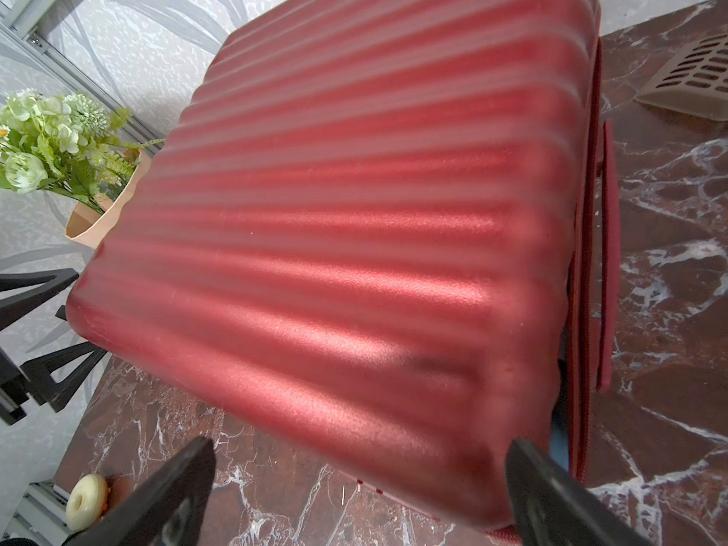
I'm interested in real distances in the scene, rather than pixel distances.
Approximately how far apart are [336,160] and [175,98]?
0.723m

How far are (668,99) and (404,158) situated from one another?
0.396m

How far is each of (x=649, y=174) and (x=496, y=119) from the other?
31.3 centimetres

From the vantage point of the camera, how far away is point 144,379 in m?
0.561

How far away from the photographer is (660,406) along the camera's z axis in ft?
0.830

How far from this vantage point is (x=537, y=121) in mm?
133

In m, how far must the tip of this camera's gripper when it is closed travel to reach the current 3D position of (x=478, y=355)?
0.058

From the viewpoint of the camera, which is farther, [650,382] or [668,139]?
[668,139]

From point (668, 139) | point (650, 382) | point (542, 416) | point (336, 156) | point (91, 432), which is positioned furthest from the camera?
point (91, 432)

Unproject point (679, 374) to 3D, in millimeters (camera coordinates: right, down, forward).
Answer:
(259, 78, 257)

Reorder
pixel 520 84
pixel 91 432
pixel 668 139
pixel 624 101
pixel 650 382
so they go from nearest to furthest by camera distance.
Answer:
pixel 520 84 → pixel 650 382 → pixel 668 139 → pixel 624 101 → pixel 91 432

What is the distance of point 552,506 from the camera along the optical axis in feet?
0.242

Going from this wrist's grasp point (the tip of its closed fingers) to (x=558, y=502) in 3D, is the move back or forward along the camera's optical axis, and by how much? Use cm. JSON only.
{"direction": "back", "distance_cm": 2.4}

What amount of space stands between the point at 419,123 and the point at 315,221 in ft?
0.225

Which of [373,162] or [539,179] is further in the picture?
[373,162]

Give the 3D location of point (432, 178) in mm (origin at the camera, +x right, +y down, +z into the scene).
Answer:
(31, -40, 141)

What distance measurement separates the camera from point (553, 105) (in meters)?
0.134

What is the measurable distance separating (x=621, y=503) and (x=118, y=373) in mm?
791

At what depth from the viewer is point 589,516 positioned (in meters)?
0.064

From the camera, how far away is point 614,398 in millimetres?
267

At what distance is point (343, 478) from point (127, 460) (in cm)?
40.5

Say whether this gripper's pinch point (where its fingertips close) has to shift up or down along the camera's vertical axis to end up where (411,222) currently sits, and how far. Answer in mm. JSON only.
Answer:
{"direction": "up", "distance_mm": 73}

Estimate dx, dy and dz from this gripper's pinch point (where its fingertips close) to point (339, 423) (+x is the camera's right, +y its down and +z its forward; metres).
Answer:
(-0.009, 0.010, 0.039)

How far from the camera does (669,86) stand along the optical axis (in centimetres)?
34.4

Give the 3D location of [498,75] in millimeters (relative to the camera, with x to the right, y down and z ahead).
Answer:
(63, -86, 146)

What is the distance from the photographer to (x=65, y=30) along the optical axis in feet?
1.918
